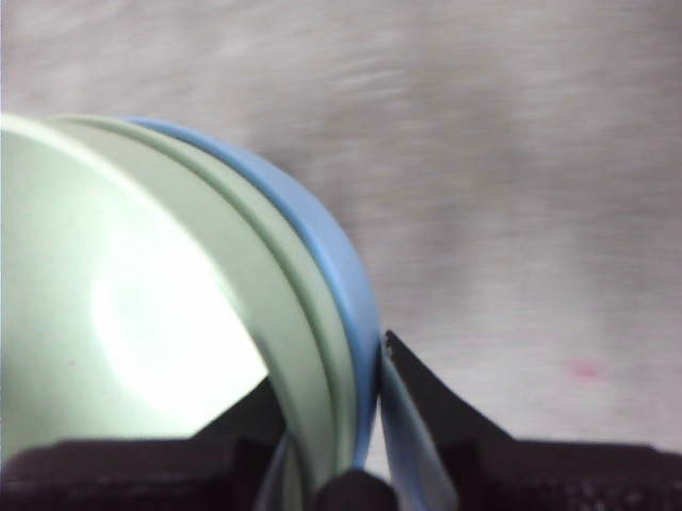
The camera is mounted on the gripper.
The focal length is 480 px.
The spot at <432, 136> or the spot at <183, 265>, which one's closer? spot at <183, 265>
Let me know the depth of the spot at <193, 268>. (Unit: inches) 5.8
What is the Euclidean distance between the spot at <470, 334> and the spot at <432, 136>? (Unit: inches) 3.6
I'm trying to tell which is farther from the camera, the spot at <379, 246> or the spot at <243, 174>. spot at <379, 246>
